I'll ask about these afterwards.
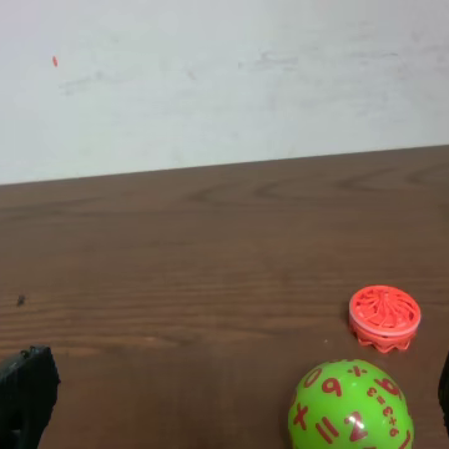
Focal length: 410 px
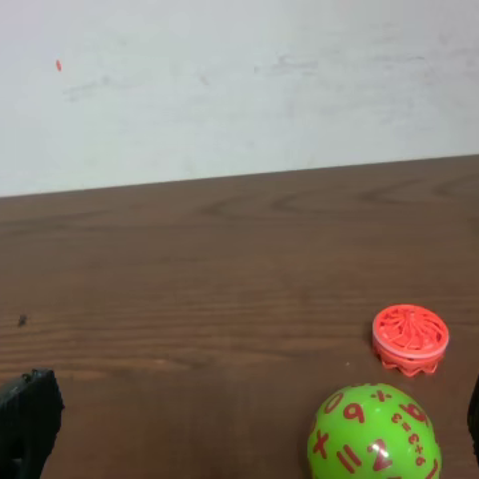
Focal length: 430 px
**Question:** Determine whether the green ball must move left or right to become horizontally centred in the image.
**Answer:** left

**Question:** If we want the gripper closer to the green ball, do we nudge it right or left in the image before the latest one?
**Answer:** right

